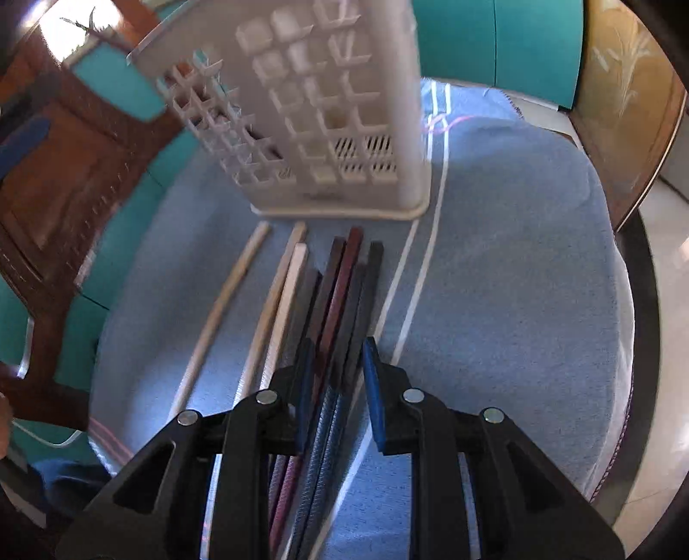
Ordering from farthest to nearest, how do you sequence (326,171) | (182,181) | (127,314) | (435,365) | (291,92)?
(182,181) > (127,314) > (326,171) > (435,365) > (291,92)

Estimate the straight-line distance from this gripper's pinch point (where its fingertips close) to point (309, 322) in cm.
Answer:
2.5

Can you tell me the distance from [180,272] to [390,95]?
0.633ft

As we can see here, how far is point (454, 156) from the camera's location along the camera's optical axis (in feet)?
0.536

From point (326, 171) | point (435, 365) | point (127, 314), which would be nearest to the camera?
point (435, 365)

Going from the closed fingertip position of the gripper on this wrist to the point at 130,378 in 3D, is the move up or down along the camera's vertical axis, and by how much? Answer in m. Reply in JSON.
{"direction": "down", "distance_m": 0.045}

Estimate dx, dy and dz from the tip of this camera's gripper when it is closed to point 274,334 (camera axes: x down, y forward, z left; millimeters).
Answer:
(-7, 10, 37)

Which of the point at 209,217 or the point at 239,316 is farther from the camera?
the point at 209,217

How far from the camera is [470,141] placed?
15.8cm

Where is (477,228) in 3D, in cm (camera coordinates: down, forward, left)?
(-2.9, 13.5, -7.8)

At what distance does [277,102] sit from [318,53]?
0.034 meters

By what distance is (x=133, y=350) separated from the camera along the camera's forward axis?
0.547ft

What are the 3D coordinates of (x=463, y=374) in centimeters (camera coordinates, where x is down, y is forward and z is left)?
(4.4, 10.8, -5.6)

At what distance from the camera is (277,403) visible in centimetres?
7.5

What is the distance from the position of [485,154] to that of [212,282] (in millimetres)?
212

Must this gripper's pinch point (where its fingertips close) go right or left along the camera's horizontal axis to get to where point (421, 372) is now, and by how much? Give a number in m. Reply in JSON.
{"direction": "right", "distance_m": 0.036}

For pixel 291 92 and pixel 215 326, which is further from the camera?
pixel 215 326

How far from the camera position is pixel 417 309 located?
0.420 feet

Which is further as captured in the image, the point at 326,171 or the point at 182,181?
the point at 182,181

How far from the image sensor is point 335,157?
0.126 m

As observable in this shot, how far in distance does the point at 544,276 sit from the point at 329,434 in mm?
136

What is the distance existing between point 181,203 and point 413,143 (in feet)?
0.707

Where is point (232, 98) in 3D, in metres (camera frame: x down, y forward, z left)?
(-0.087, 0.097, 0.052)

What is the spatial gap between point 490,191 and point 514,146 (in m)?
0.044

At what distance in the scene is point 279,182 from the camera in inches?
6.08

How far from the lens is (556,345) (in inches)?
3.77

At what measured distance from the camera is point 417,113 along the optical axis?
0.327 ft
